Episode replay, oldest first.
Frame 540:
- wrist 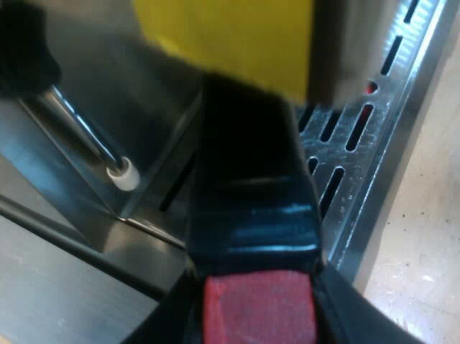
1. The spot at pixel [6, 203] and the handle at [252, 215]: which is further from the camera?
The spot at pixel [6, 203].
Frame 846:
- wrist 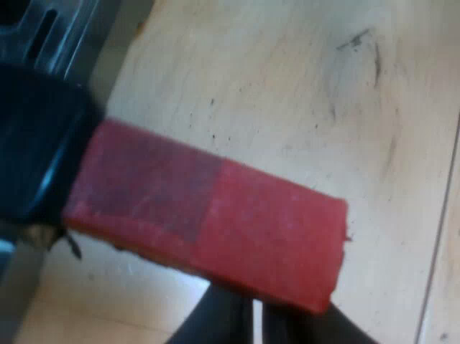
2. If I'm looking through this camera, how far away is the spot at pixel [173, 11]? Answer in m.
0.30 m.
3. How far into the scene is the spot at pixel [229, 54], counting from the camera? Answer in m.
0.30 m.
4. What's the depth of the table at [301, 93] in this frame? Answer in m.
0.31 m.
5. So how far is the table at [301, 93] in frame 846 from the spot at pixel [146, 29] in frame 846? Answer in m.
0.11 m.
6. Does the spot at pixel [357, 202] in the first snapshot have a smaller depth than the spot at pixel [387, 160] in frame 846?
Yes.
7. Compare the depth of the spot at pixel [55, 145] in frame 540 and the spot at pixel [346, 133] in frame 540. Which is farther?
The spot at pixel [346, 133] in frame 540.
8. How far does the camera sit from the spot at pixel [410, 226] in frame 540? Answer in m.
0.29 m.
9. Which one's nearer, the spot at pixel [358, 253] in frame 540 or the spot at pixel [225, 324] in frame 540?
The spot at pixel [225, 324] in frame 540.
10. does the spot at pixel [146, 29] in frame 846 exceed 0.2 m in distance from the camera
Yes.
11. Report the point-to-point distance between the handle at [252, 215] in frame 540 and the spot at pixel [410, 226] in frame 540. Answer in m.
0.23 m.
